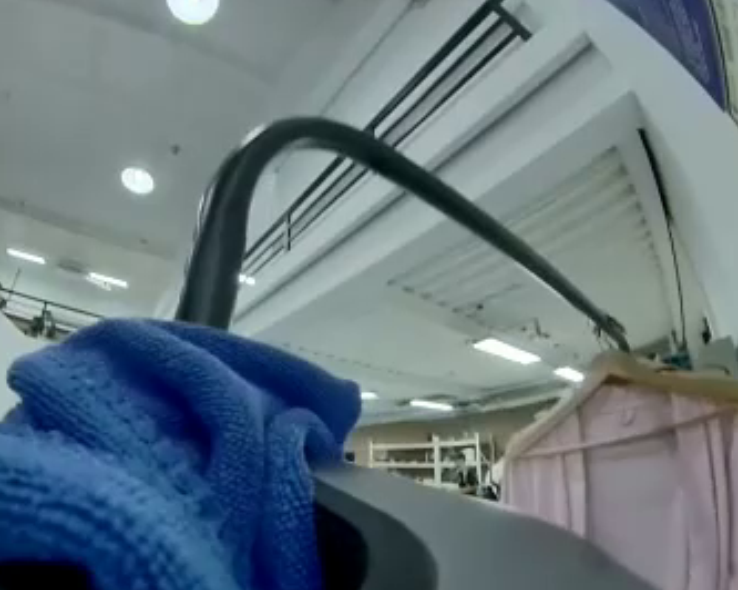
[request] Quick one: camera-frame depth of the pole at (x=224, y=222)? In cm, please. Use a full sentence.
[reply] The pole at (x=224, y=222) sits 14 centimeters from the camera.
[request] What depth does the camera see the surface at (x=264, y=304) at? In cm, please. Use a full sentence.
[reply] In this image, the depth of the surface at (x=264, y=304) is roughly 307 centimeters.
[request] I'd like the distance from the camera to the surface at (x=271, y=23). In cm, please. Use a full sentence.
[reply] The surface at (x=271, y=23) has a depth from the camera of 294 centimeters.
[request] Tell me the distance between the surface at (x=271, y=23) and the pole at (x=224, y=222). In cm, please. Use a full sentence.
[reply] As the crow flies, the surface at (x=271, y=23) to the pole at (x=224, y=222) is 412 centimeters.
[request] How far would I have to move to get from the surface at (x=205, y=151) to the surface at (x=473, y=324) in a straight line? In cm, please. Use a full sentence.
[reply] From the surface at (x=205, y=151) to the surface at (x=473, y=324) it is 396 centimeters.
